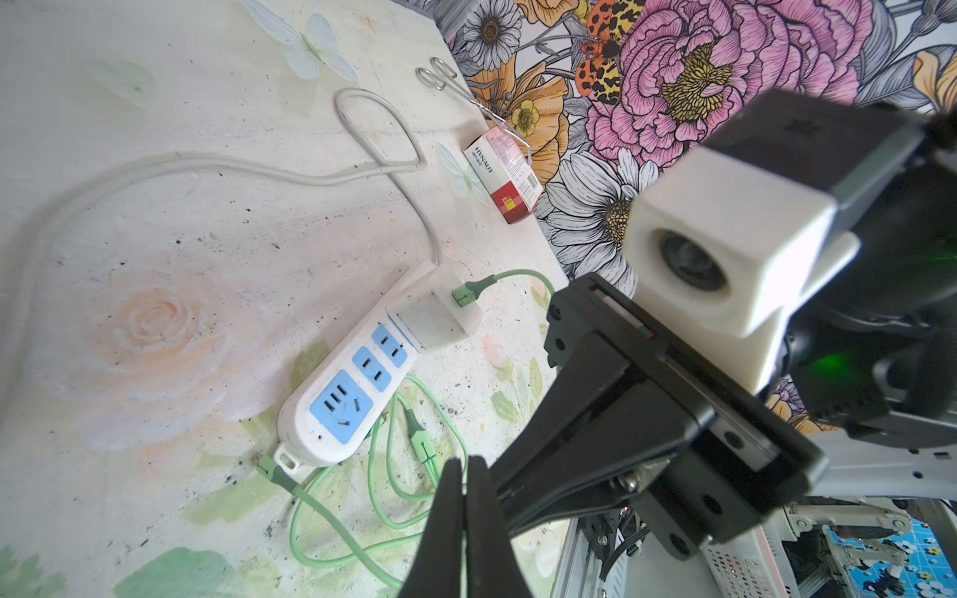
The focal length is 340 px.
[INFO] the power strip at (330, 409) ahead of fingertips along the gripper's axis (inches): 4.0
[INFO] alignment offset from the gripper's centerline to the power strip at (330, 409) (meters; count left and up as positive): [+0.090, -0.077]
